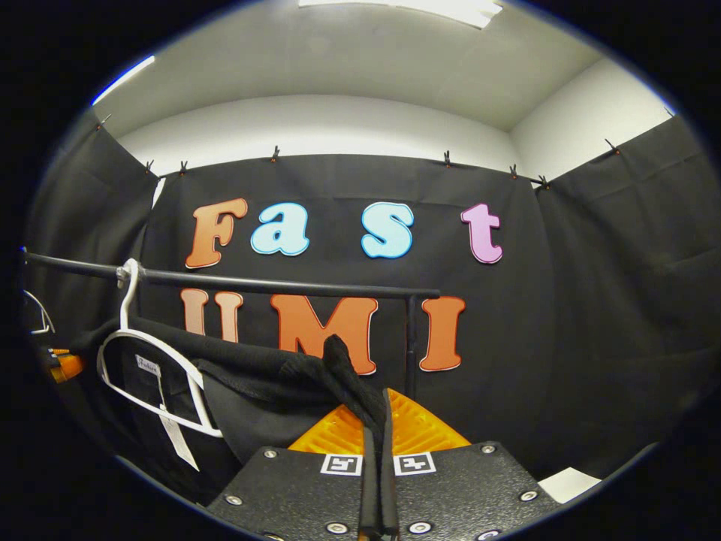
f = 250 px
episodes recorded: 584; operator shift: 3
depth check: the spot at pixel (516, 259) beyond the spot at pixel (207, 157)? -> No.
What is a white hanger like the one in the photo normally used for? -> hanging up clothes
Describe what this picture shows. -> A gripper with orange fingers holds part of a black garment near a white hanger on a black rail, in front of black curtains with colourful letters on them.
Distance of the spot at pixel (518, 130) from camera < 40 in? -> No.
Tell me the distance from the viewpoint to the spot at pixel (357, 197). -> It's about 38.6 in away.
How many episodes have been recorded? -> 584 episodes
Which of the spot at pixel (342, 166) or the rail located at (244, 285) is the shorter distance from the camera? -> The rail located at (244, 285) is closer.
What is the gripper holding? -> black fabric
